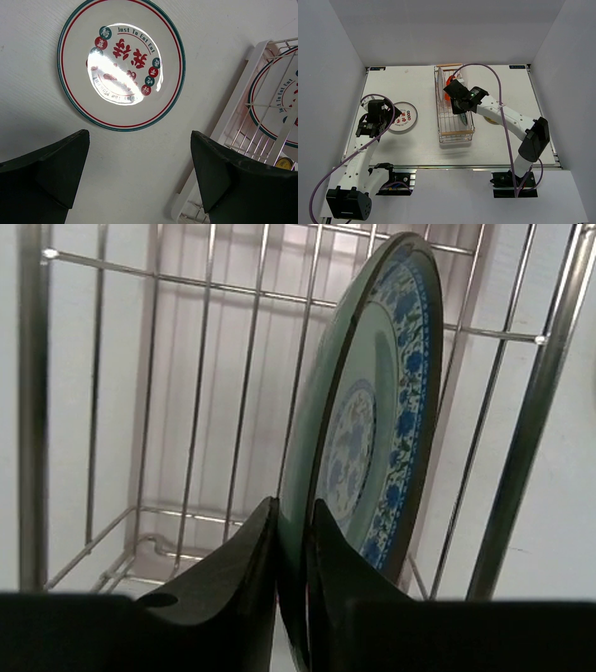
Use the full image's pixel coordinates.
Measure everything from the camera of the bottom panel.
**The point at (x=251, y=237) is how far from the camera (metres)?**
The depth is 0.288 m.

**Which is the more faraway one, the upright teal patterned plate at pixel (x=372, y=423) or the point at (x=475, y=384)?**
The point at (x=475, y=384) sits farther back.

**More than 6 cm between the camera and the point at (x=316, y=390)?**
Yes.

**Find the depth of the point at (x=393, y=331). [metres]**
Somewhere near 0.192 m.

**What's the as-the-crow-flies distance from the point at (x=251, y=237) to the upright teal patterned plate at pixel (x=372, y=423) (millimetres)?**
Close to 149 mm.

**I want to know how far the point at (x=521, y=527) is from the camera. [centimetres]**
33.1 cm from the camera.

